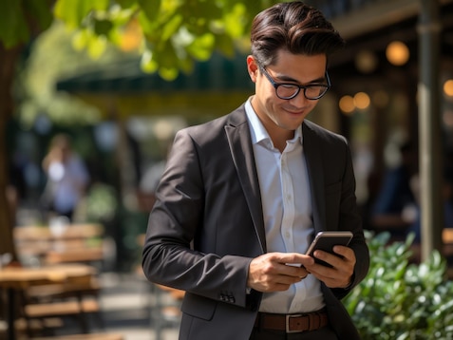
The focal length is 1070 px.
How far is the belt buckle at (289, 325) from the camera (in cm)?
316.7
